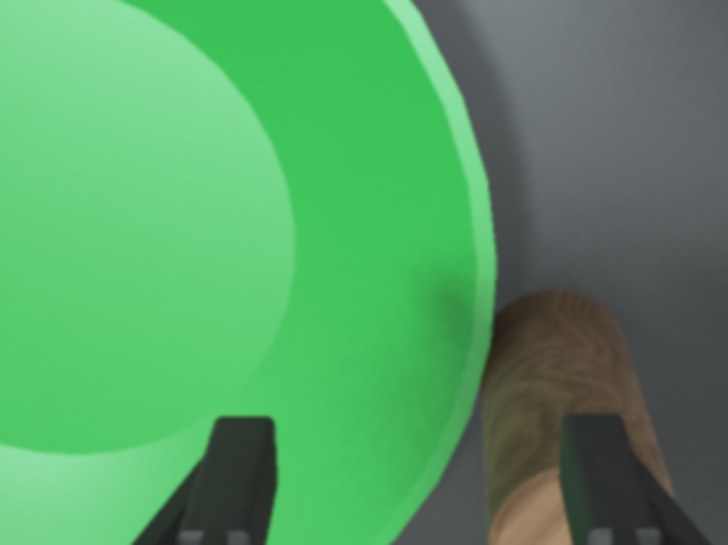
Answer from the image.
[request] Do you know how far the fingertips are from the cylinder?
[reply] 51 mm
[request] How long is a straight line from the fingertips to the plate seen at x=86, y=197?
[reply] 105 mm
